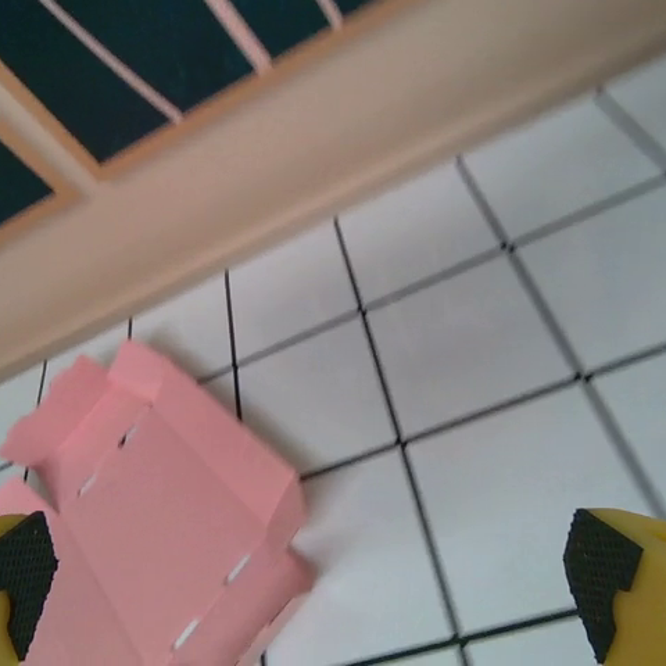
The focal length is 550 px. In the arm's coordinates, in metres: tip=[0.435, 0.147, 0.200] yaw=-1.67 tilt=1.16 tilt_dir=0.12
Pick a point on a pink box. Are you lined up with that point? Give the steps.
Pink box: at (174, 512)
Where the gripper would land if lowered vertically: (518, 661)
Offset right in the picture ≈ -0.190 m
Offset up in the picture ≈ 0.095 m
Picture right, in the arm's axes = (cos(yaw), sin(yaw)) = (cos(-1.67), sin(-1.67)) = (-0.099, -0.995)
Picture up, in the arm's axes = (-sin(yaw), cos(yaw)) = (0.995, -0.099)
Move = offset right × picture right + offset up × picture up = -0.190 × (-0.099, -0.995) + 0.095 × (0.995, -0.099) = (0.113, 0.180) m
New position = tip + move = (0.435, 0.147) + (0.113, 0.180) = (0.548, 0.327) m
Length of the move = √(0.113² + 0.180²) = 0.213 m
Lined up (within 0.02 m)? 0.213 ≥ 0.02, so no
